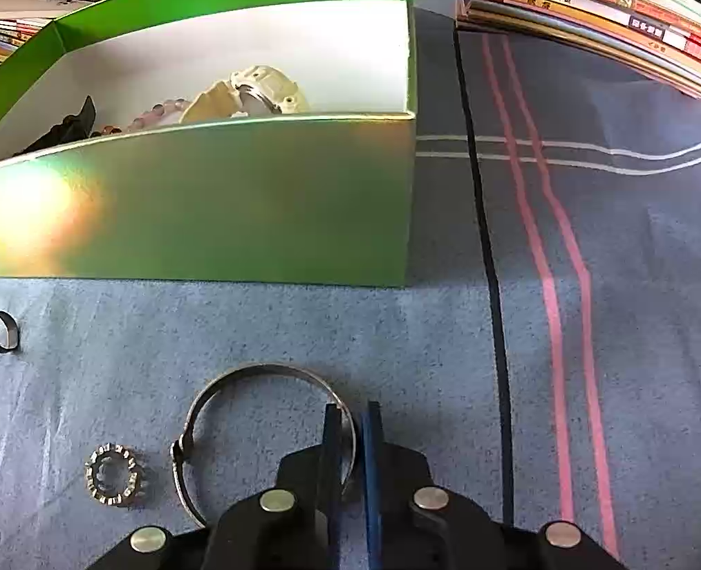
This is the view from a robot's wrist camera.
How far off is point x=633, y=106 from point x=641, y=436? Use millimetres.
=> The distance of point x=641, y=436 from point x=633, y=106 is about 208 mm.
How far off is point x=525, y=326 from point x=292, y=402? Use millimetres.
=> The distance of point x=292, y=402 from point x=525, y=326 is about 84 mm.
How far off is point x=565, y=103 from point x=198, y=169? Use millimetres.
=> The distance of point x=198, y=169 from point x=565, y=103 is about 214 mm.
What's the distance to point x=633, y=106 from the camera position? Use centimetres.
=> Point x=633, y=106 sits 21.0 cm from the camera.
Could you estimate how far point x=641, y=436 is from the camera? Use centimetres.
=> Point x=641, y=436 has a depth from the camera of 11.6 cm.
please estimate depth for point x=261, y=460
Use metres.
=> The camera is separated from point x=261, y=460 by 0.124 m.
